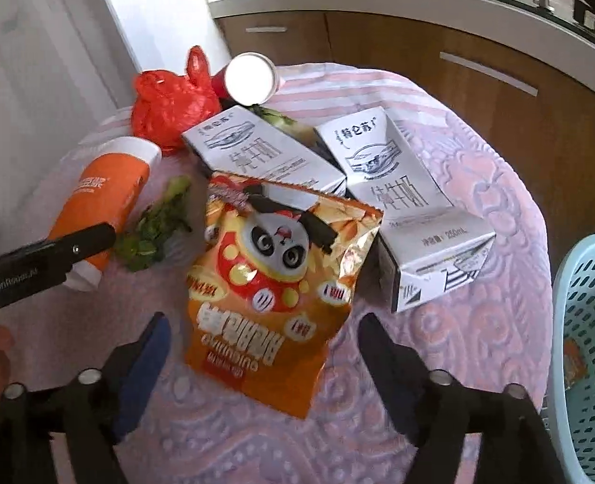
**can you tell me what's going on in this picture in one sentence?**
a gripper is reaching over a table with a pink cloth, which holds an orange snack bag with a cartoon panda, white cartons, a red plastic bag and a few other items.

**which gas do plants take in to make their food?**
carbon dioxide

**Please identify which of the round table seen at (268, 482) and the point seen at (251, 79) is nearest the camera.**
The round table

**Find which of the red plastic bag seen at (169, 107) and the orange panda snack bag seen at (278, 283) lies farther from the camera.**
The red plastic bag

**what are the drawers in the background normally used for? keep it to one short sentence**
they're used for storing things.

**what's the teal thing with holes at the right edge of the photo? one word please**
basket

